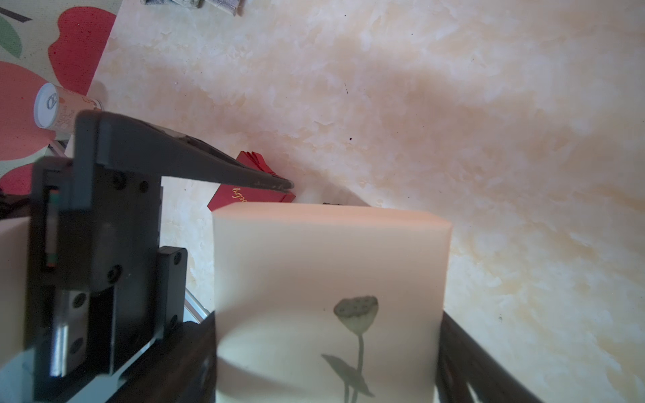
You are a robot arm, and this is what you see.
### Depth reading at the point at (331, 130)? Measure in inches. Digits only.
11.1

### Depth reading at the point at (521, 142)? Measure in inches. Digits only.
8.6

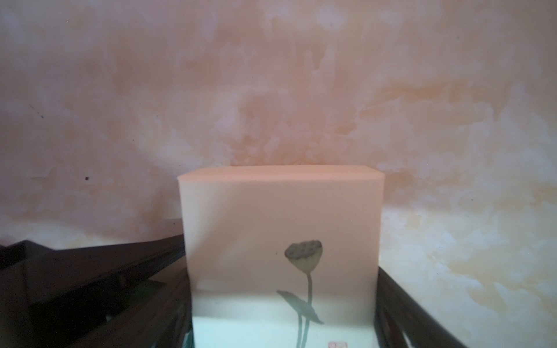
### Depth reading at the point at (293, 41)? Measure in inches. Digits only.
4.8

### Depth reading at the point at (498, 233)? Measure in inches. Digits only.
5.0

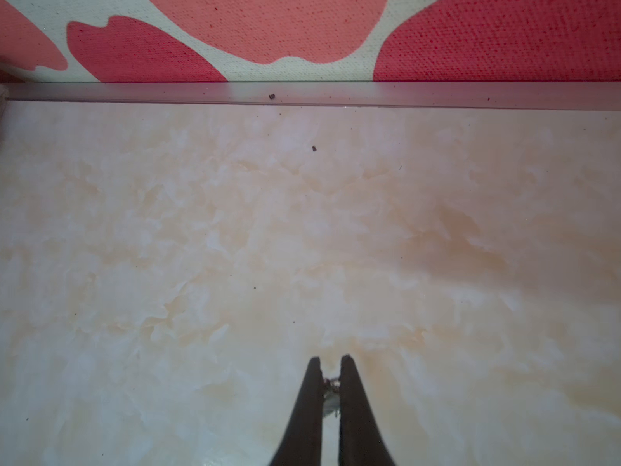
### Depth reading at the point at (297, 447)? Measure in inches. Digits only.
2.4

### Depth reading at the point at (146, 84)? Measure in inches. Digits only.
11.5

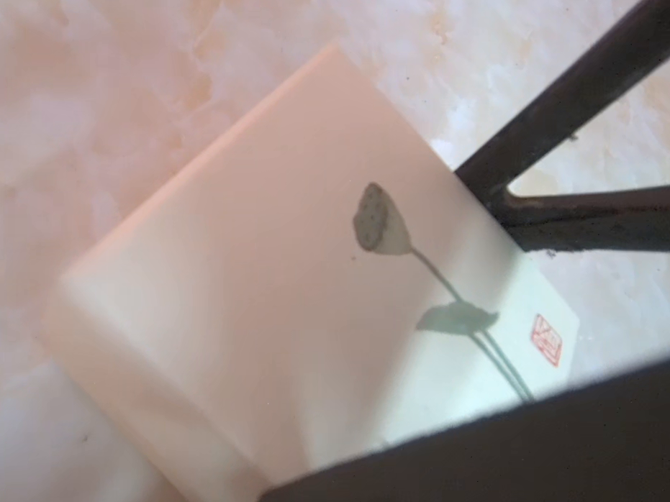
### Depth reading at the point at (140, 165)? Measure in inches. Digits only.
4.7

### Depth reading at the point at (38, 385)? Measure in inches. Digits only.
3.5

